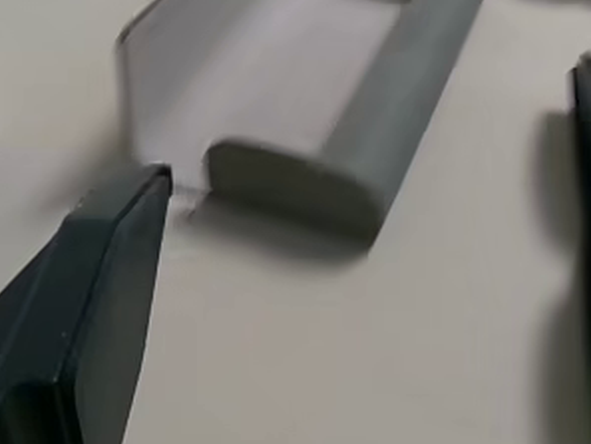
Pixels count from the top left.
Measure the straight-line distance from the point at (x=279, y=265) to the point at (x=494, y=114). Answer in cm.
It's about 10.7 centimeters.

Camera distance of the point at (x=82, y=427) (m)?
That's 0.086 meters.

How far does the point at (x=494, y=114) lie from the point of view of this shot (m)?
0.284 meters, roughly.

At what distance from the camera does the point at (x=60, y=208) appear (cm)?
Roughly 25.1 centimeters from the viewpoint.

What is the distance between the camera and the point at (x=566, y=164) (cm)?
It's about 26.4 centimeters away.

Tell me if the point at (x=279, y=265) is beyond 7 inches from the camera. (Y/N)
Y

